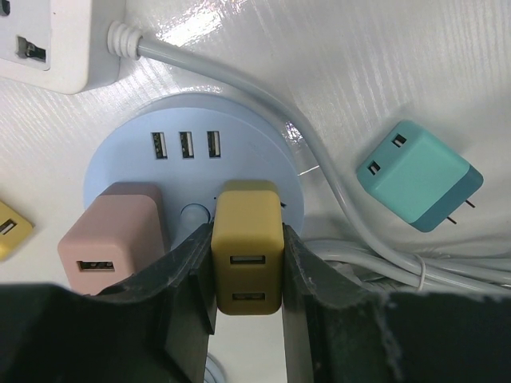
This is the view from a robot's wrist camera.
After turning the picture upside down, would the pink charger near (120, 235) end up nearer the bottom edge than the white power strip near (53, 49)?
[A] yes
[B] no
B
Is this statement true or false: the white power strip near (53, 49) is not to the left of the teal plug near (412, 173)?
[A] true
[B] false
B
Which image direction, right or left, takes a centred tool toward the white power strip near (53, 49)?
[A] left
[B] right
A
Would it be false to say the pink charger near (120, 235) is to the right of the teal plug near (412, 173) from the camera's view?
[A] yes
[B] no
A
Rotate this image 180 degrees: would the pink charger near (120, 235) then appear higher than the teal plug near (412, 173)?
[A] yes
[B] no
A
